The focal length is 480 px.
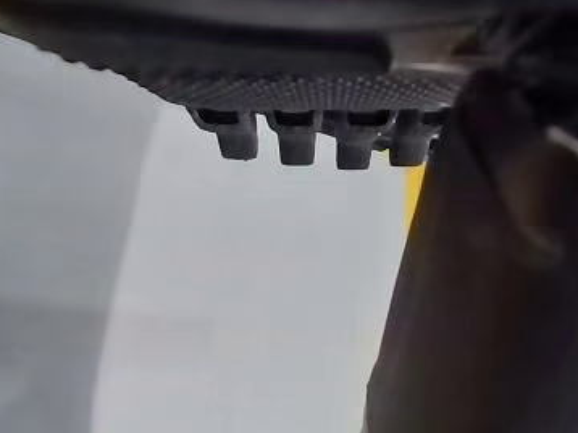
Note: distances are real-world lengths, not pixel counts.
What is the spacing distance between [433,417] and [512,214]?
0.024 meters

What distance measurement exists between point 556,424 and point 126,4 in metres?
0.058

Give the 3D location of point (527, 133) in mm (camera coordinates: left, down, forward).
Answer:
(-22, -8, 44)

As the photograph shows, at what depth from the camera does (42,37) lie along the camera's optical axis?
0.159 ft

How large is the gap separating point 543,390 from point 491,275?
0.012 metres

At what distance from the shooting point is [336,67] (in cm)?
6.1

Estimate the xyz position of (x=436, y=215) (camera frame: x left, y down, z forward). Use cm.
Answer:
(-1.6, 0.0, 5.1)

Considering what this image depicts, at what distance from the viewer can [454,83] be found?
0.198 feet

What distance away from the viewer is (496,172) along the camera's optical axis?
0.151 ft

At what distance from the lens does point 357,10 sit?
48mm

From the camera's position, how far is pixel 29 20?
0.047 meters

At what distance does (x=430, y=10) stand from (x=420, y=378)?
1.56 inches

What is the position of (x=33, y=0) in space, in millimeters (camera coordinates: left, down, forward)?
(23, -19, 45)

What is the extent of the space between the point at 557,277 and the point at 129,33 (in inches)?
1.87

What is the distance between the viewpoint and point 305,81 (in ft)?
0.211

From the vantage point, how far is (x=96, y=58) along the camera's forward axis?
0.050 meters

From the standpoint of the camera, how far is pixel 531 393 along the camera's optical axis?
0.155 ft

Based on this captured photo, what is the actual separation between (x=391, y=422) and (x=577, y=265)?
2.7cm
